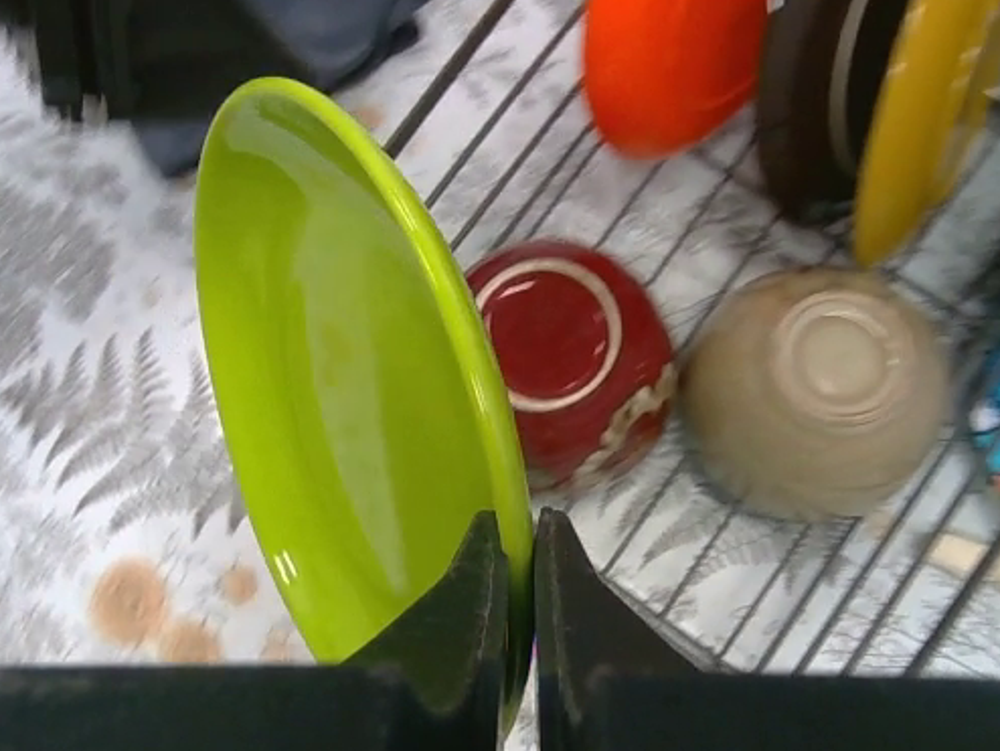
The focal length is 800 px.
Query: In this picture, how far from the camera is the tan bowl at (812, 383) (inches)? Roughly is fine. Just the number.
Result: 12
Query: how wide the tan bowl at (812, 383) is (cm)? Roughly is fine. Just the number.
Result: 10
